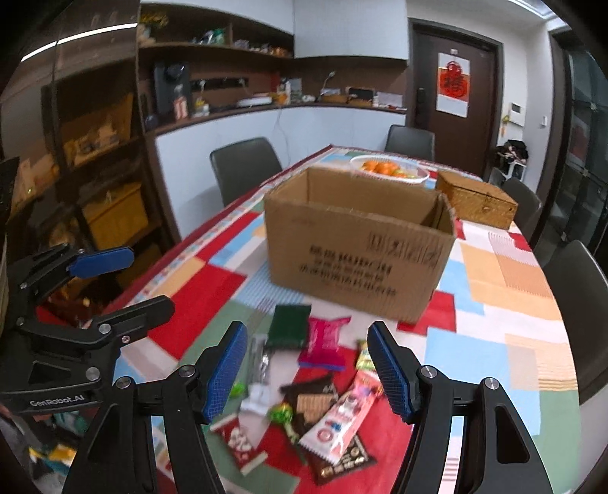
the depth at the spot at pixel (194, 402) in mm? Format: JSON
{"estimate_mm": 65}
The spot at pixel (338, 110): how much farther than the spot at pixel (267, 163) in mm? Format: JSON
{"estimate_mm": 735}
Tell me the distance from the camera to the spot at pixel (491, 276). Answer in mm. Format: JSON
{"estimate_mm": 376}
